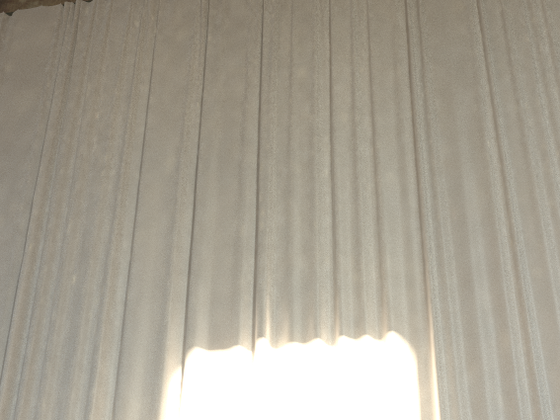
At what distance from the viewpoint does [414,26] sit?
8.48 meters

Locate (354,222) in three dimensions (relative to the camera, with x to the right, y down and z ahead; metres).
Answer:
(0.62, 0.11, 7.31)

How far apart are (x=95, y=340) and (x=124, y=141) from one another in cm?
205

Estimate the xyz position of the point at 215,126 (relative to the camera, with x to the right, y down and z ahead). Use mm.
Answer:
(-586, -749, 8218)

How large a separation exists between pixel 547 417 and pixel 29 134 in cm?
554

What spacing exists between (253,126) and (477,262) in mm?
2510

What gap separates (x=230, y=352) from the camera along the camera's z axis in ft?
22.4

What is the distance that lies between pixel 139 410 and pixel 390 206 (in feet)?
8.69

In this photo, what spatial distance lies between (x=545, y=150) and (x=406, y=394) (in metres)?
2.45

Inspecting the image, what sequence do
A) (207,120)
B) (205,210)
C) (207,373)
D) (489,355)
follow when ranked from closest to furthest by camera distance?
(489,355) → (207,373) → (205,210) → (207,120)

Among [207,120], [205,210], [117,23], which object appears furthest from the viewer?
[117,23]

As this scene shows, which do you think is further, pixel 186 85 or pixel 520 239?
pixel 186 85

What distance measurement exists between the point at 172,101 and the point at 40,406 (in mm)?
3200

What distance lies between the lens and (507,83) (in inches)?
307

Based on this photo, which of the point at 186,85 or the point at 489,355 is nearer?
the point at 489,355

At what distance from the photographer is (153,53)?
9.01 m

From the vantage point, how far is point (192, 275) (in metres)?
7.28

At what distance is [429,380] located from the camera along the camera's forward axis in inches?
250

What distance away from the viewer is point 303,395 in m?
6.50

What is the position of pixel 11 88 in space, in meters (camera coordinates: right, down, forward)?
(-2.68, -1.19, 9.09)

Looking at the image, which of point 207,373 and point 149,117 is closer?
point 207,373

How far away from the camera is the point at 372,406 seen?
20.7 ft

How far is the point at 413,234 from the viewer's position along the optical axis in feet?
23.4
